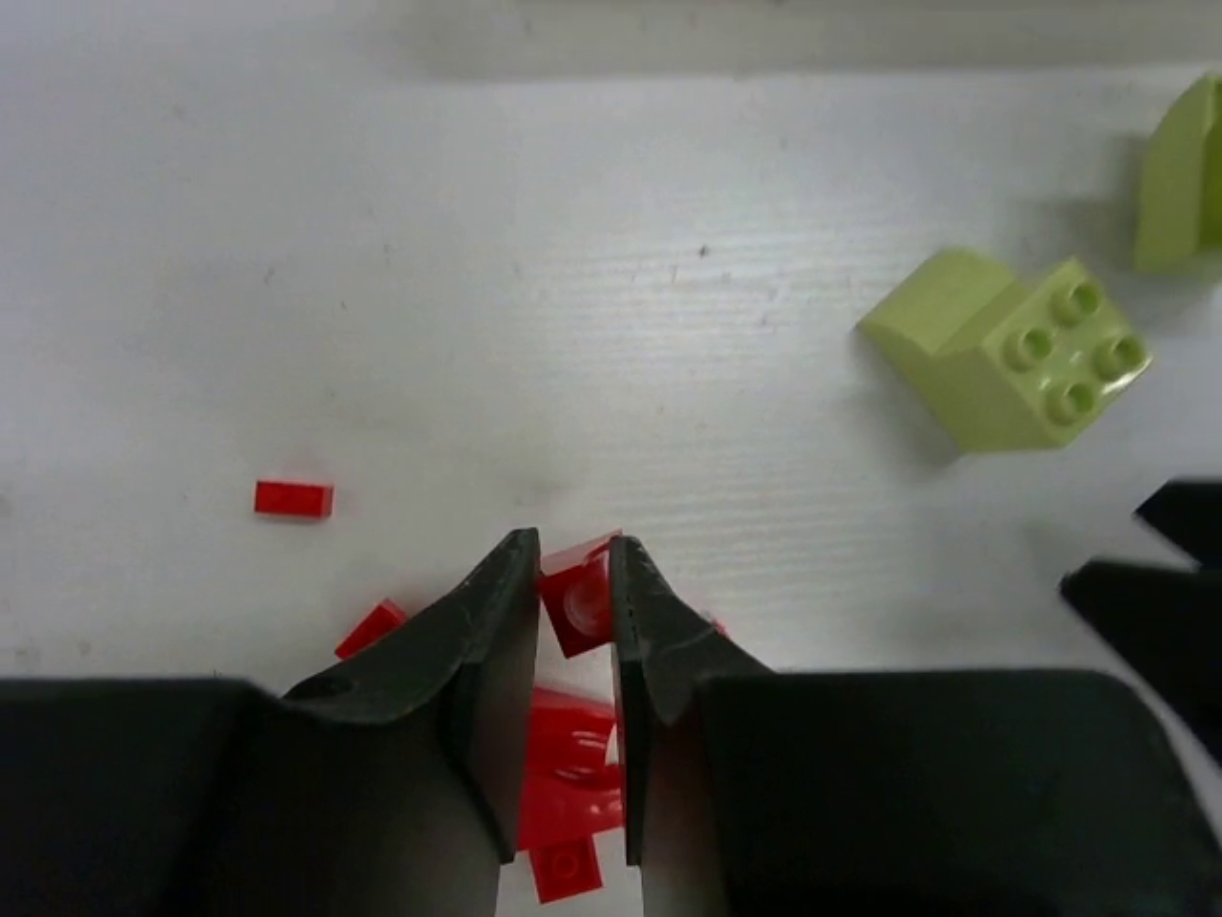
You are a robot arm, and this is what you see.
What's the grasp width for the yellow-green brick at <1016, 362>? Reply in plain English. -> The true width of the yellow-green brick at <1016, 362> is 48 mm.
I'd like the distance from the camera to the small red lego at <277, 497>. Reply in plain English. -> The range from the camera to the small red lego at <277, 497> is 174 mm.
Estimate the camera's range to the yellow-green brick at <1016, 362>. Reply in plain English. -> Seen from the camera, the yellow-green brick at <1016, 362> lies at a depth of 164 mm.
